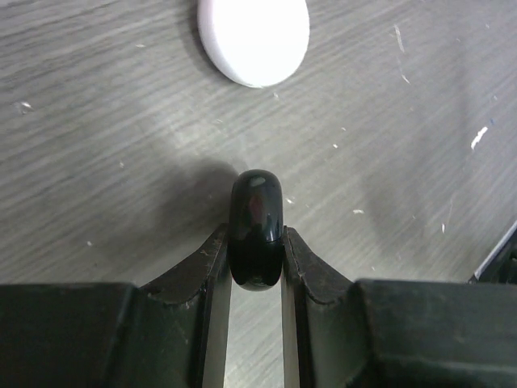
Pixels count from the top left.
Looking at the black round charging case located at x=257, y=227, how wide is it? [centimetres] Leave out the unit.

2.0

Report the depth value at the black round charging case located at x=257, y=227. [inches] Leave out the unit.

4.4

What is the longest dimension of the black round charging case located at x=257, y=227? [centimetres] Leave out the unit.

4.5

